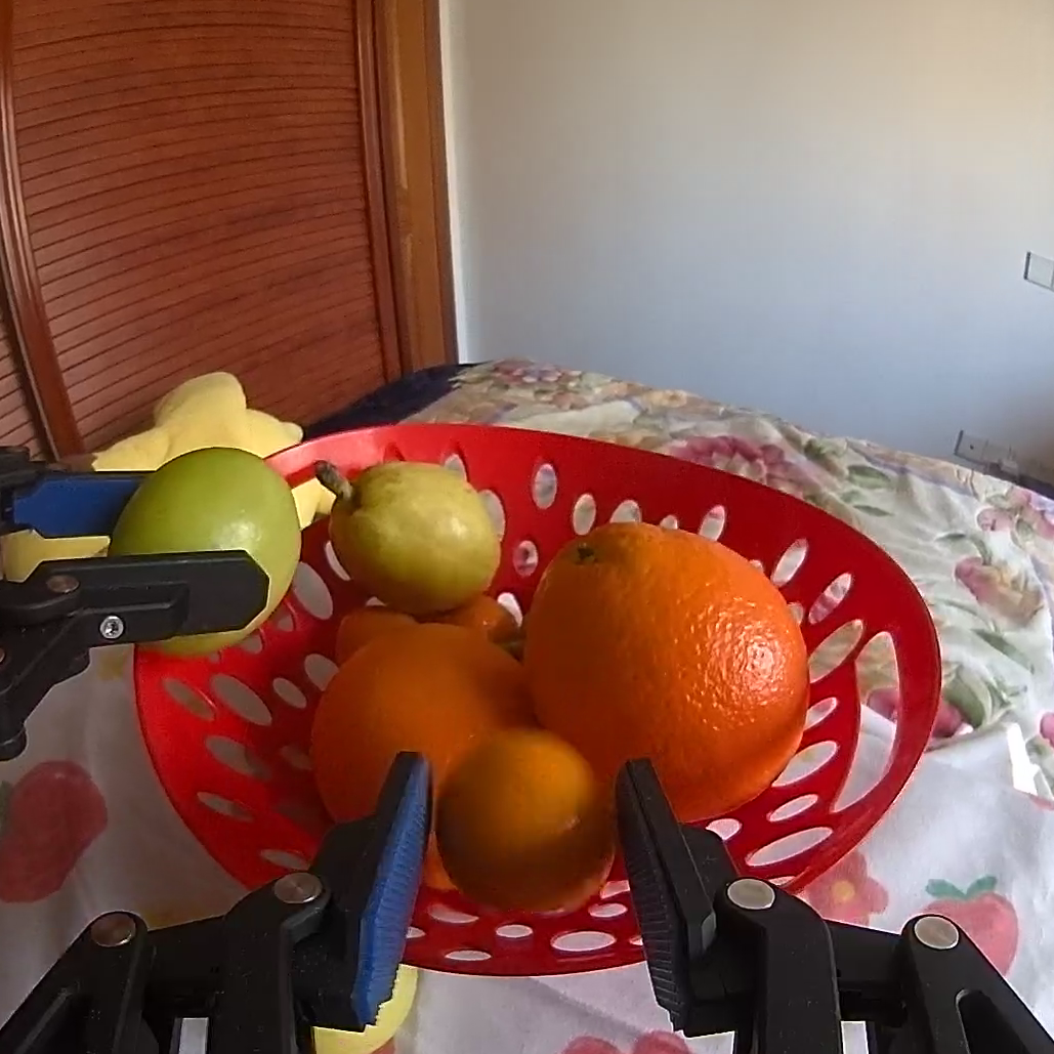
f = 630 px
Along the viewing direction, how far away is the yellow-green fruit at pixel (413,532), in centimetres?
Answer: Approximately 21.8 cm
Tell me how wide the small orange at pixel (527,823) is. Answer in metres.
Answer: Approximately 0.032 m
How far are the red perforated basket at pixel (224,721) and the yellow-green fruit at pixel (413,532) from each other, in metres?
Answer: Approximately 0.092 m
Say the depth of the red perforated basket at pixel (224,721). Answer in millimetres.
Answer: Approximately 186 mm
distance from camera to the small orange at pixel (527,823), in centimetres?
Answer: Approximately 10.4 cm
